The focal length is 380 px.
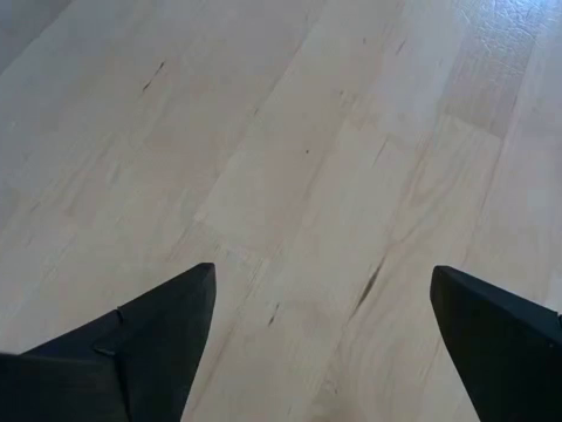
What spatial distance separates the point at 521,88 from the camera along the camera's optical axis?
0.814 ft

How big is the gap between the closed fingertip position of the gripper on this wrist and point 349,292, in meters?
0.089

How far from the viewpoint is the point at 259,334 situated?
0.182 meters

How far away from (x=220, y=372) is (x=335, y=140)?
0.139 metres

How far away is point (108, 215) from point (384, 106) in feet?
0.561

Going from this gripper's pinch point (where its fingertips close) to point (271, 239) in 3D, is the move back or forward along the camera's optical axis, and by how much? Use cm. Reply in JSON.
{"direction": "forward", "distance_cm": 8.9}

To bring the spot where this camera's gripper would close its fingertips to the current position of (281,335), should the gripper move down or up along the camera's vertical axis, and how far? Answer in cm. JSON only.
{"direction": "down", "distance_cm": 4.0}

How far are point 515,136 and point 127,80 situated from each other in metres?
0.240

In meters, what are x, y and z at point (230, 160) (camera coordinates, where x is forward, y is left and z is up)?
(0.212, 0.028, 0.028)

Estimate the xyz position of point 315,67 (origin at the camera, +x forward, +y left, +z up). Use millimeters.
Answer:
(239, -22, 90)

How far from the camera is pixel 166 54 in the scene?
9.16 inches

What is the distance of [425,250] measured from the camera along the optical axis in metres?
0.204

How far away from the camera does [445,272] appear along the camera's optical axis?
0.099 metres

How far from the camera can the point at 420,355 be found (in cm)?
18.5

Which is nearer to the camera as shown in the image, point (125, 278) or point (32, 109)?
point (125, 278)

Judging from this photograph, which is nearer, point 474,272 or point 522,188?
point 474,272

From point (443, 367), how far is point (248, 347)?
0.096m

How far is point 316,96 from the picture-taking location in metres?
0.231

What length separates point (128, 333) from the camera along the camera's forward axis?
0.065 m

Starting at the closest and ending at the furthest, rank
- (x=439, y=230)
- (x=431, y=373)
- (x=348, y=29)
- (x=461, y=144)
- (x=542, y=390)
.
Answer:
(x=542, y=390)
(x=431, y=373)
(x=439, y=230)
(x=461, y=144)
(x=348, y=29)

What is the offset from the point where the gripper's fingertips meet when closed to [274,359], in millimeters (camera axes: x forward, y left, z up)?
(69, 15, -50)

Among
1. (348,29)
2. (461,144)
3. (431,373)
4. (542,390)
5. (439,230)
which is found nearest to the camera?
(542,390)

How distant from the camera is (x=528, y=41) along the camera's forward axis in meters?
0.263

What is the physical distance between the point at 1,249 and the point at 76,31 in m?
0.138

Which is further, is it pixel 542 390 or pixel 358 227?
pixel 358 227

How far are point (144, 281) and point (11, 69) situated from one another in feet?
0.492

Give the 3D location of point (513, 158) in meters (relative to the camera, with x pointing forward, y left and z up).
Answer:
(0.229, -0.142, 0.032)
